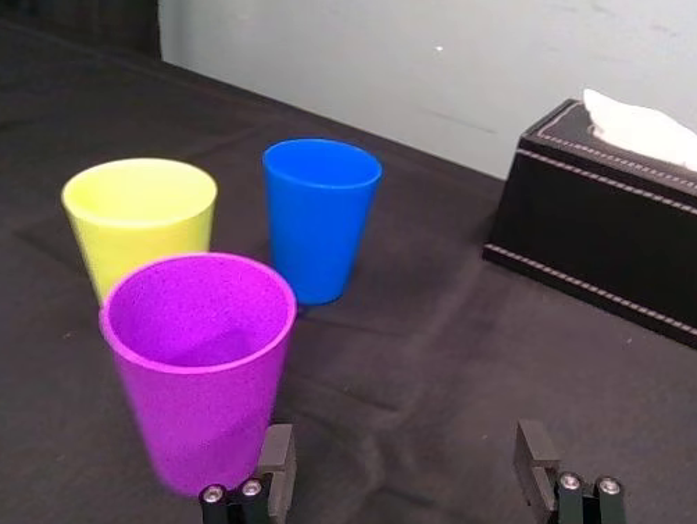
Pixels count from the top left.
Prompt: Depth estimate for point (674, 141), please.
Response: 342 mm

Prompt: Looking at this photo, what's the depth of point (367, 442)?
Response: 249 mm

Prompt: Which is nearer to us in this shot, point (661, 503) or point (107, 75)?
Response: point (661, 503)

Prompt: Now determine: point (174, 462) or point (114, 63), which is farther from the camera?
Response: point (114, 63)

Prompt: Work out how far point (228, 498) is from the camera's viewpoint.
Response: 151 mm

